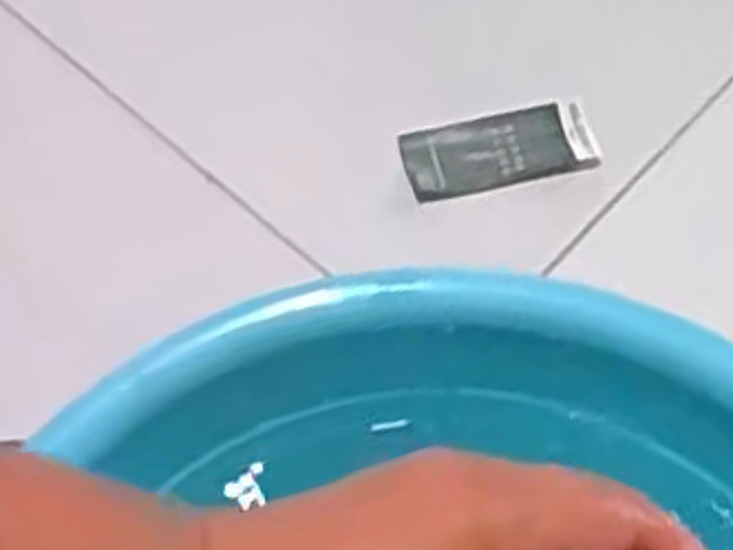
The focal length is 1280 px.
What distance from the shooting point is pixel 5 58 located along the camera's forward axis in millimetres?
1615

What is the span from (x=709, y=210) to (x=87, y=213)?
1.106m

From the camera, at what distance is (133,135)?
1.688m

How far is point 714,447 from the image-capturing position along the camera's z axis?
549mm

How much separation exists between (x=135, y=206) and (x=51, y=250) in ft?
0.441

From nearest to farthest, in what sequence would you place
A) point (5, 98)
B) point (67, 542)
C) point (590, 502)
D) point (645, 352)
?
point (67, 542)
point (590, 502)
point (645, 352)
point (5, 98)

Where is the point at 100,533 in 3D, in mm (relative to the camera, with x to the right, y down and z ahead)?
(-61, 59, 295)

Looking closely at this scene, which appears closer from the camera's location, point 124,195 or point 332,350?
point 332,350

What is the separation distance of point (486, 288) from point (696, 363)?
9.6 centimetres

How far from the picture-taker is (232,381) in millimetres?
571

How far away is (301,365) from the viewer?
1.875 feet

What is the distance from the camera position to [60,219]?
5.680 ft

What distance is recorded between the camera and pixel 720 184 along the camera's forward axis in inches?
31.50

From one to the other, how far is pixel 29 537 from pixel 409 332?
0.978ft

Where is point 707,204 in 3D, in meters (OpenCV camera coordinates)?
(0.215, -0.044, 0.809)

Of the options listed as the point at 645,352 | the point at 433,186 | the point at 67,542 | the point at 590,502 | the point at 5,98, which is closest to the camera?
the point at 67,542

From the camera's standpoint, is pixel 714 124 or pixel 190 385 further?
pixel 714 124

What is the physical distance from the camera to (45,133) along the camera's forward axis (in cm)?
168.4

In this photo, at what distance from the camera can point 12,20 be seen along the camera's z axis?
156.0 cm

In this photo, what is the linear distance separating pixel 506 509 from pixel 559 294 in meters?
0.259

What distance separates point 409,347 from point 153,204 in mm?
1225

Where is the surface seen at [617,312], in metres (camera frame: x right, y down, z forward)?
(0.110, 0.016, 0.565)

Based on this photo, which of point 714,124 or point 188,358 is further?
point 714,124
